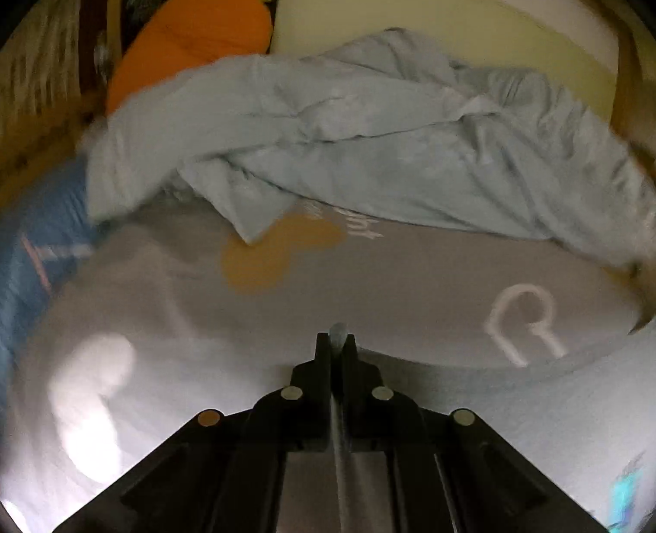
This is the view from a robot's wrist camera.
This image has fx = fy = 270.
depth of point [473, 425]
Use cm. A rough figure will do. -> 6
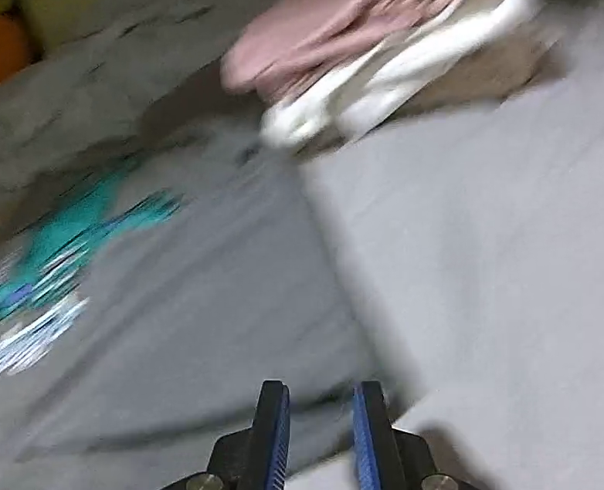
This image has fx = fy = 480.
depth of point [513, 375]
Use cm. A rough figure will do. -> 14
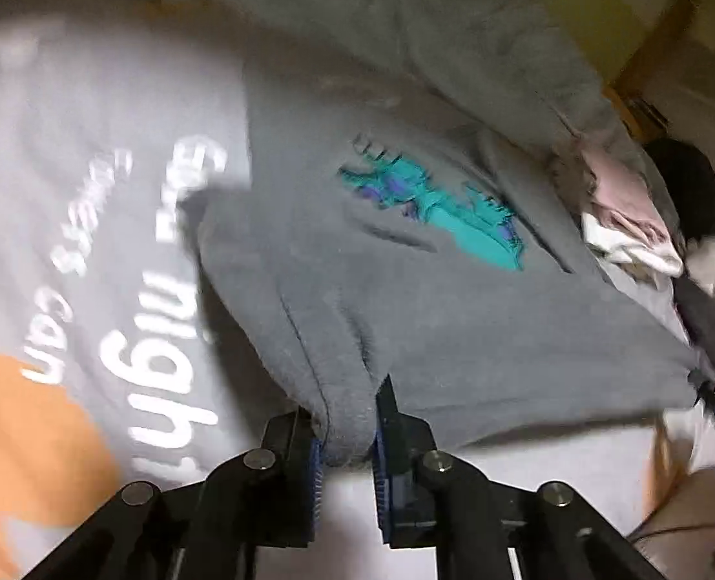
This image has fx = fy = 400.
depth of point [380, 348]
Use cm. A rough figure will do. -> 16
